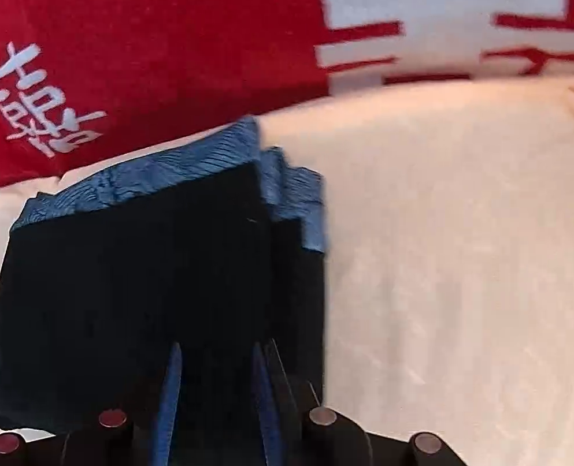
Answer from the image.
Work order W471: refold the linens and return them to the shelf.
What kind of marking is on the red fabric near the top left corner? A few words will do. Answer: white character-like writing
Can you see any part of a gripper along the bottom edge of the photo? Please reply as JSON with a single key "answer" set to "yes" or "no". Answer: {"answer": "yes"}
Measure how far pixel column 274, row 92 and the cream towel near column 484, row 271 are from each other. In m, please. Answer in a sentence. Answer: Measured point to point, pixel column 274, row 92 and the cream towel near column 484, row 271 are 0.187 m apart.
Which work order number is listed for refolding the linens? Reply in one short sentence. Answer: The work order number is W471.
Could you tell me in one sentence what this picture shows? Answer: A folded black cloth with blue-grey edging lies on a cream fabric surface, with a red and white fabric along the top.
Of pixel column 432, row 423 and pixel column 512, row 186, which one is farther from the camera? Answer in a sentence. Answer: Of pixel column 512, row 186 and pixel column 432, row 423, the one farther from the camera is pixel column 512, row 186.
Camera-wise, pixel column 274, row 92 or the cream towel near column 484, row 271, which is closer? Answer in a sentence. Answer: The nearer to the camera, of pixel column 274, row 92 and the cream towel near column 484, row 271, is the cream towel near column 484, row 271.
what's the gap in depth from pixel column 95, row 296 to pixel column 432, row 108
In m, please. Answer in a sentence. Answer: How much farther pixel column 432, row 108 is than pixel column 95, row 296 from the camera: 0.034 m.
